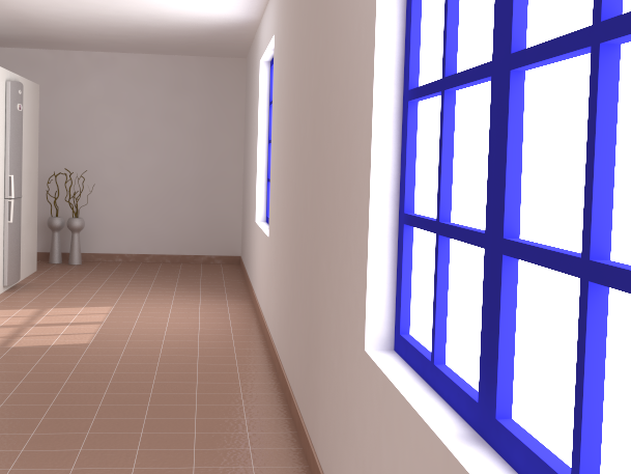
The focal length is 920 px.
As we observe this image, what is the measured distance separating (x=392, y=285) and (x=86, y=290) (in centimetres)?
642

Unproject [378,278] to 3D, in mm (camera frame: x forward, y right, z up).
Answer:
(2596, 178, -117)

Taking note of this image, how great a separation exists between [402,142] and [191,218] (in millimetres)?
8768

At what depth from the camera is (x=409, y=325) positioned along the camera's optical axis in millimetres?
2559

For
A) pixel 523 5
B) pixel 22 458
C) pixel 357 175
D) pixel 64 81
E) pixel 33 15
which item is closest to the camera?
pixel 523 5

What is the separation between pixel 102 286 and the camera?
888cm

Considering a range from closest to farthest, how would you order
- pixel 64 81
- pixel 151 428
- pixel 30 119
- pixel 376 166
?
pixel 376 166 < pixel 151 428 < pixel 30 119 < pixel 64 81

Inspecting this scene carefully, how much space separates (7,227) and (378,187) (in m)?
6.41

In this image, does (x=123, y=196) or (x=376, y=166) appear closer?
(x=376, y=166)

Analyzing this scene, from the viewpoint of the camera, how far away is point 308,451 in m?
3.80

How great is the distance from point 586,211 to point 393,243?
1.28m

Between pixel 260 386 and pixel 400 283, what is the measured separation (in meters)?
2.69

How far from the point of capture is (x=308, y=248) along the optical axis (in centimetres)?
406

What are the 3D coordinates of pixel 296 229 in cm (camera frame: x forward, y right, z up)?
(458, -9, 4)

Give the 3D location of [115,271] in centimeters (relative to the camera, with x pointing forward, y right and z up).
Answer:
(1015, -220, -38)

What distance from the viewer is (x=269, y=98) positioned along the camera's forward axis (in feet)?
26.7

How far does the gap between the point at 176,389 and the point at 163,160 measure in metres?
6.41

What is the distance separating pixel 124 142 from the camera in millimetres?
10989

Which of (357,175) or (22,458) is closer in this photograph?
(357,175)

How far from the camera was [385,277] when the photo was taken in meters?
2.60

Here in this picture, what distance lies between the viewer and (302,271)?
4.29 meters

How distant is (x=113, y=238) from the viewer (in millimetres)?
11064

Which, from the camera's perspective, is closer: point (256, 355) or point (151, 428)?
point (151, 428)
